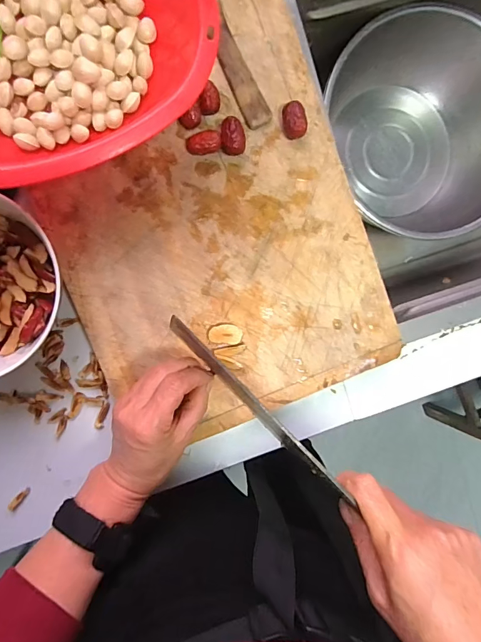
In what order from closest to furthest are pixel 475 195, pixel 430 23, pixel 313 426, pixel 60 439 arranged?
pixel 60 439, pixel 313 426, pixel 430 23, pixel 475 195

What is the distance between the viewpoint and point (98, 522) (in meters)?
0.30

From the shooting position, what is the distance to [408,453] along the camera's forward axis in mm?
1332

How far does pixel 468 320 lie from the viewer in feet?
1.48

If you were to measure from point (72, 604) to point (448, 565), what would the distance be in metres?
0.26

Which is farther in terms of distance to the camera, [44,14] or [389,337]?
[389,337]

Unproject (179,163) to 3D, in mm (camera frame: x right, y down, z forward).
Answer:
(-57, -145, 365)

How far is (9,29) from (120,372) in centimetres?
29.5

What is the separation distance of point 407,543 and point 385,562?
0.71 inches

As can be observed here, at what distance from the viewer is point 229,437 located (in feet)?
1.37

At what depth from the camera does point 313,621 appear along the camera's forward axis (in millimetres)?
259

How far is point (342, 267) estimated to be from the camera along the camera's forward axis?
39.2 cm

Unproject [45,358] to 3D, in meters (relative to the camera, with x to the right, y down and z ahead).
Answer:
(-0.191, 0.037, 0.379)

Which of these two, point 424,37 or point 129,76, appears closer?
point 129,76

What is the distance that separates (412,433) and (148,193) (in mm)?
1258

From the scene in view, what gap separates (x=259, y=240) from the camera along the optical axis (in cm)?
37.9

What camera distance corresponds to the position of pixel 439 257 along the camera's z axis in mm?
656

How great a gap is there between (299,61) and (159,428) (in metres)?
0.35

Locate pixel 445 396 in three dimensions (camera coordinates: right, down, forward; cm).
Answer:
(67.5, 24.8, 135.1)

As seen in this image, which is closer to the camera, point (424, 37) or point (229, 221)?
point (229, 221)

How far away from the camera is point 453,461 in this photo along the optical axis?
1339 mm

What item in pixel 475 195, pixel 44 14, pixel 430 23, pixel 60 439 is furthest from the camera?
pixel 475 195

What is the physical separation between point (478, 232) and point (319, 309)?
1.461 ft
